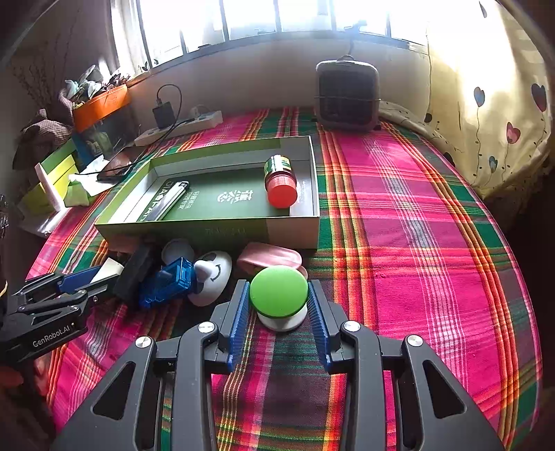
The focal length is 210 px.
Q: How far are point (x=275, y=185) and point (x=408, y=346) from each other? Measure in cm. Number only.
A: 16.1
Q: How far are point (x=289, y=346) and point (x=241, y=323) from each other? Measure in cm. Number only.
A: 5.1
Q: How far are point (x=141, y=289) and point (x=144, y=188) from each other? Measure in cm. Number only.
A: 18.9
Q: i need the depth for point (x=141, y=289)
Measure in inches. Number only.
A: 5.6
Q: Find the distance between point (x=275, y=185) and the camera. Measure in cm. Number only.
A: 18.7
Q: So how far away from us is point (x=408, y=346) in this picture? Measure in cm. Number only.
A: 6.0
